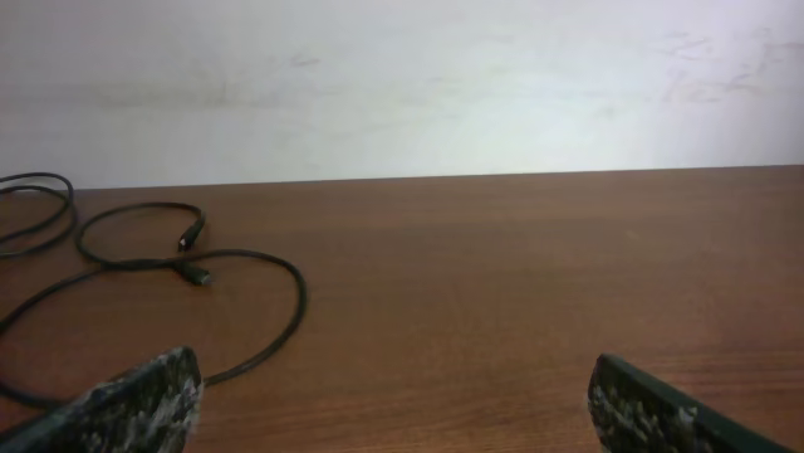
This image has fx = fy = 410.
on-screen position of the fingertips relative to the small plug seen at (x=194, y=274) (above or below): below
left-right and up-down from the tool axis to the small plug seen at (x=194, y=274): 206 millimetres left, 147 millimetres down
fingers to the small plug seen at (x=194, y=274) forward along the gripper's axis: 268 millimetres
